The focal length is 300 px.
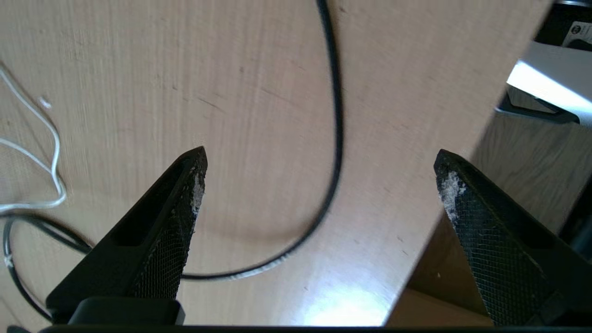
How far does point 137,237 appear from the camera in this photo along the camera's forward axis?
7.4 cm

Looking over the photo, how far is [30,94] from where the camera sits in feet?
0.81

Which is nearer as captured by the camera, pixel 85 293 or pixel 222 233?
pixel 85 293

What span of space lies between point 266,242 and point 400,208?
0.359 feet

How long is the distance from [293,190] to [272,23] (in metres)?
0.11

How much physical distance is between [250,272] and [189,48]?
18.5 cm

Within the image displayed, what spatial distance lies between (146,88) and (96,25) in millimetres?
50

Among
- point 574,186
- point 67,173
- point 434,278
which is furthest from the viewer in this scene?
point 434,278

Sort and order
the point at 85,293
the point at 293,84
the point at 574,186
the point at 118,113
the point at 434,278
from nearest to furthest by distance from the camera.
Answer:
the point at 85,293
the point at 293,84
the point at 118,113
the point at 574,186
the point at 434,278

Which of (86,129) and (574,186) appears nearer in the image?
(86,129)

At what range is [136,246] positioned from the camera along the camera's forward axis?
0.07m

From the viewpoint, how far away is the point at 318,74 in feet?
0.58

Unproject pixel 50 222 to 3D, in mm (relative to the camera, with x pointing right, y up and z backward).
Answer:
(-268, -56, -320)

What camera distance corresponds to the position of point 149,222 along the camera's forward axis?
0.08m

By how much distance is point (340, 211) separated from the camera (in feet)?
0.71

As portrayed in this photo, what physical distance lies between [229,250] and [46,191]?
201mm

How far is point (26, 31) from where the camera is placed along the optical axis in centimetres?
21.9

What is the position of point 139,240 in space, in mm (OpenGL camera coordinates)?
(-39, -17, -74)

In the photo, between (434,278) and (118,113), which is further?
(434,278)

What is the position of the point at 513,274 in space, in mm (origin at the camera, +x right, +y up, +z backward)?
(51, -24, -70)

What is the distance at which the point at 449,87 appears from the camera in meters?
0.16

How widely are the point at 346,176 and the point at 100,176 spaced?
0.719ft

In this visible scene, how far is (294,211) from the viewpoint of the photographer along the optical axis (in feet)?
0.74
